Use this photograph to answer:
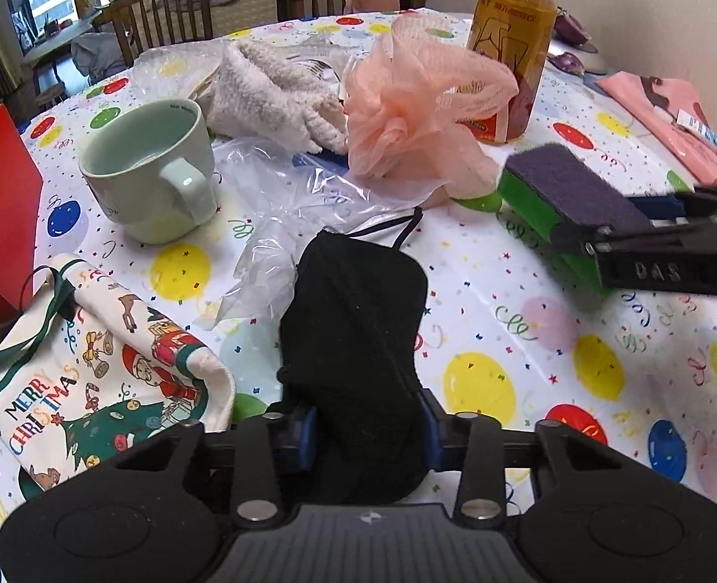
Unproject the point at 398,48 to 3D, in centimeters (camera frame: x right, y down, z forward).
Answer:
(2.2, -13.9, 18.6)

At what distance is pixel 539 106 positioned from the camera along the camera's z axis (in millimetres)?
363

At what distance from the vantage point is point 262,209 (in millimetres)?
249

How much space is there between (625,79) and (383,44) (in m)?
0.486

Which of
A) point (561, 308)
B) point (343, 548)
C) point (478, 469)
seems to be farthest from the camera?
point (561, 308)

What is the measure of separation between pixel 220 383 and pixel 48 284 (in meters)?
0.155

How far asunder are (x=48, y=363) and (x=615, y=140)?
1.810 feet

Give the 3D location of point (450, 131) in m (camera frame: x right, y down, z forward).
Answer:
(0.056, -0.099, 0.216)

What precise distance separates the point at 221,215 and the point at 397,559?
0.797ft

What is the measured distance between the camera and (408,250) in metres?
0.235

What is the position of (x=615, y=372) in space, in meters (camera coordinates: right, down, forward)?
(0.154, 0.047, 0.188)

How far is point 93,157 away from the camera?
19.4cm

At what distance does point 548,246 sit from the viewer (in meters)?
0.240

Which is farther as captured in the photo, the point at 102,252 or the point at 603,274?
the point at 102,252

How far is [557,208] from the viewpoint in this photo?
0.200 metres

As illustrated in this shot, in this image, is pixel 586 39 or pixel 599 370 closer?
pixel 599 370

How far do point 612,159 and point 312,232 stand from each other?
0.322m

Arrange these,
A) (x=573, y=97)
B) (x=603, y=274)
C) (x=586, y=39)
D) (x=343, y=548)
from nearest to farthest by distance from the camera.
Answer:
(x=343, y=548) → (x=603, y=274) → (x=573, y=97) → (x=586, y=39)

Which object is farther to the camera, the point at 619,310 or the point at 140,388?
the point at 619,310

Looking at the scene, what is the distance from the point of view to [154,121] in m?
0.221

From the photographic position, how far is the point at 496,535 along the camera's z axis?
49 millimetres

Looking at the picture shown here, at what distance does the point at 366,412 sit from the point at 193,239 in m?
0.173

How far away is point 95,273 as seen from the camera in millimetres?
180
